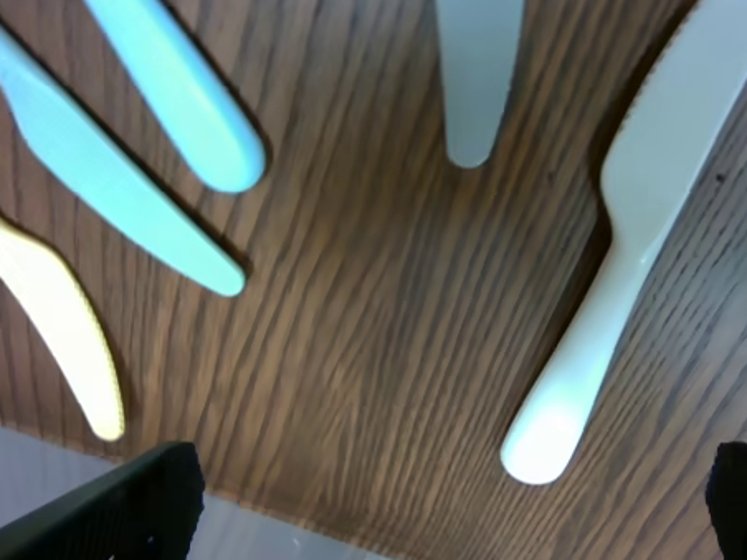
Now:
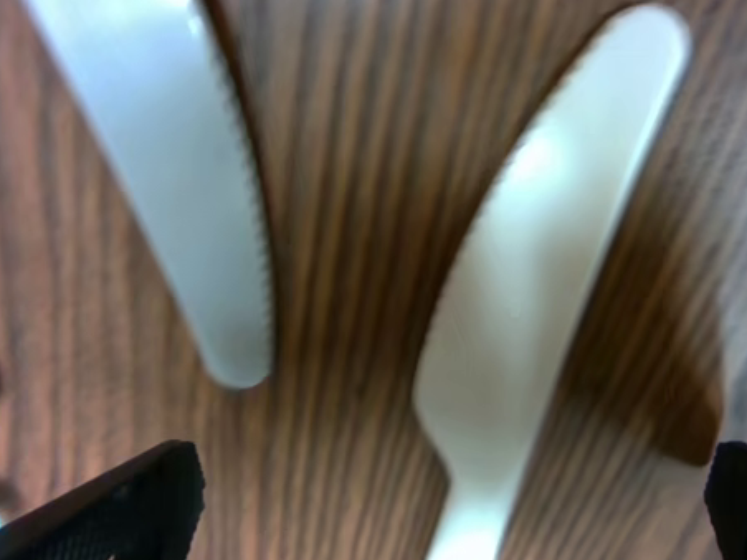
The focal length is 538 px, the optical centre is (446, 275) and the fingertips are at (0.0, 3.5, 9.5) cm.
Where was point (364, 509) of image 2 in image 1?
[529, 279]
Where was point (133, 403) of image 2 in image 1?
[370, 184]
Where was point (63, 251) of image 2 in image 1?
[355, 53]
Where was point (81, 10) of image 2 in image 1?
out of view
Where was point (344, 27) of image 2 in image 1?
out of view
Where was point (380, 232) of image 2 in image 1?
[597, 47]
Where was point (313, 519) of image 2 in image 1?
[486, 287]
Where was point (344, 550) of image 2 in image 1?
[506, 314]
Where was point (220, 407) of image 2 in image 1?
[440, 187]
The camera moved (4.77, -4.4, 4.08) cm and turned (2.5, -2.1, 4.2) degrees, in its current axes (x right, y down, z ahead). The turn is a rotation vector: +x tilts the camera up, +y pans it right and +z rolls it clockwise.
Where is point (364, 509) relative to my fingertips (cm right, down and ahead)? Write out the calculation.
Match in image 1: (529, 279)
Lens distortion: small
With the camera's turn undone = (529, 279) rotated by (-2.5, 2.1, -4.2) degrees = (550, 296)
Parallax in y = 296 - 509 = -213 px
Pixels from centre = 296 - 275 = 21 px
Depth = (focal length × move down - pixels from centre × move ahead) / parallax = (538 × (-4.4) - 21 × 4.08) / (-213) = (-2367.2 - 85.68) / (-213) = -2452.88 / (-213) = 11.5 cm
Right of the camera = (x - centre x) × depth / focal length = (364 - 446) × 11.5 / 538 = -1.8 cm
Down from the camera = (y - centre y) × depth / focal length = (509 - 275) × 11.5 / 538 = 5.0 cm
From the fingertips = (right, down, depth) - fingertips = (-1.8, 5.0, 11.5) - (0.0, 3.5, 9.5) = (-1.8, 1.5, 2.0) cm
Would closing now pinch that exact spot? no
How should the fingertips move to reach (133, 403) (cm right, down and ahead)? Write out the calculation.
Match in image 1: (370, 184)
Lens distortion: small
With the camera's turn undone = (370, 184) rotated by (-2.5, 2.1, -4.2) degrees = (385, 213)
Parallax in x = 385 - 133 = 252 px
Pixels from centre = 385 - 446 = -61 px
Depth = (focal length × move right - pixels from centre × move ahead) / parallax = (538 × 4.77 - (-61) × 4.08) / 252 = (2566.26 - (-248.88)) / 252 = 2815.14 / 252 = 11.2 cm
Right of the camera = (x - centre x) × depth / focal length = (133 - 446) × 11.2 / 538 = -6.5 cm
Down from the camera = (y - centre y) × depth / focal length = (403 - 275) × 11.2 / 538 = 2.7 cm
From the fingertips = (right, down, depth) - fingertips = (-6.5, 2.7, 11.2) - (0.0, 3.5, 9.5) = (-6.5, -0.8, 1.7) cm
Would closing now pinch that exact spot? no
